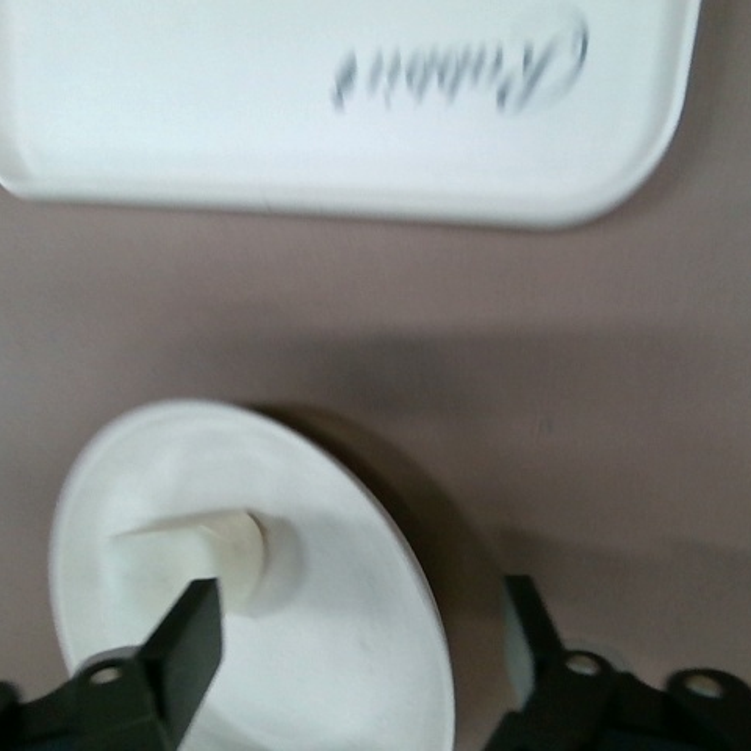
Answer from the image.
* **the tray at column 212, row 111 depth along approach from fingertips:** 0.09m.
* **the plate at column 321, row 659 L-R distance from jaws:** Left: 0.02m.
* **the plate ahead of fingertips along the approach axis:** 0.07m.
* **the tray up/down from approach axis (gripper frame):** Up: 0.15m.
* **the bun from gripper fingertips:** 0.08m.
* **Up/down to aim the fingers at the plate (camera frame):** Down.
